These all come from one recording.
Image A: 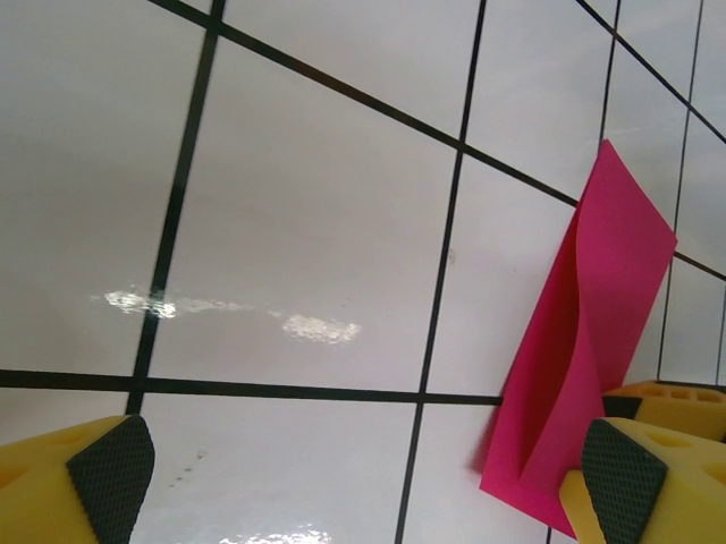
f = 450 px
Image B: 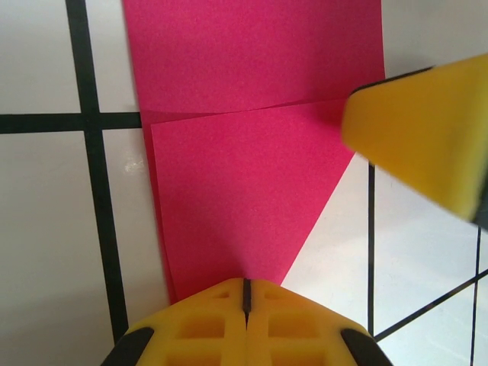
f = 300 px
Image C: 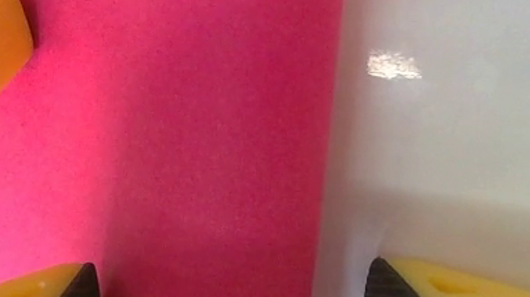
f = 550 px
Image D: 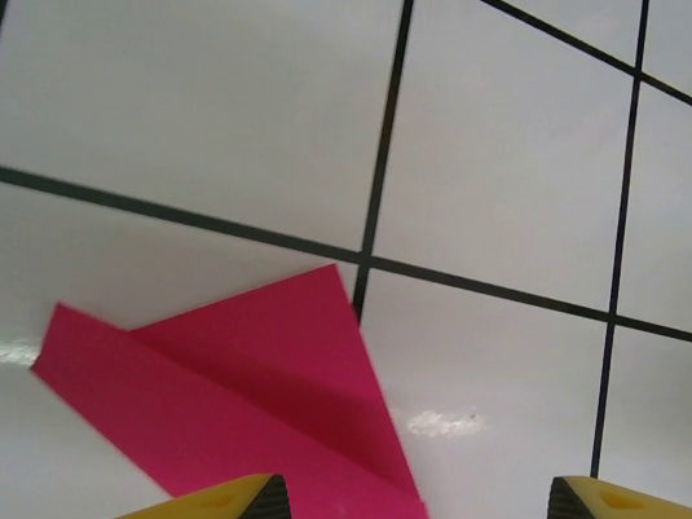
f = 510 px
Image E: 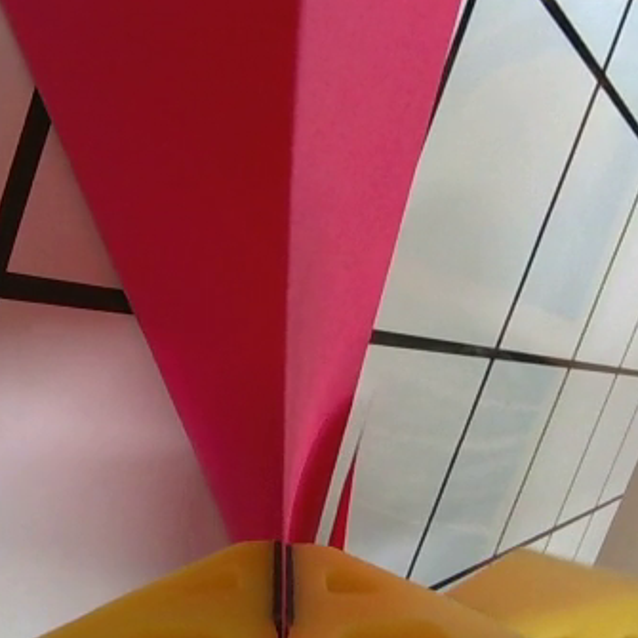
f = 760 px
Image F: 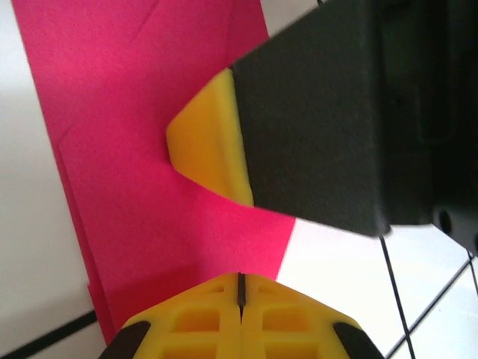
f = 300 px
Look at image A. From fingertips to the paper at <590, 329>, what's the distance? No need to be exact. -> The gap between the jaw tips and the paper at <590, 329> is about 19cm.
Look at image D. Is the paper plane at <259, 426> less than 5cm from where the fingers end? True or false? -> False
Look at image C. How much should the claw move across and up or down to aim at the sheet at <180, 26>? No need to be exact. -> The in-plane displacement between the gripper axis and the sheet at <180, 26> amounts to 1cm to the left and 4cm up.
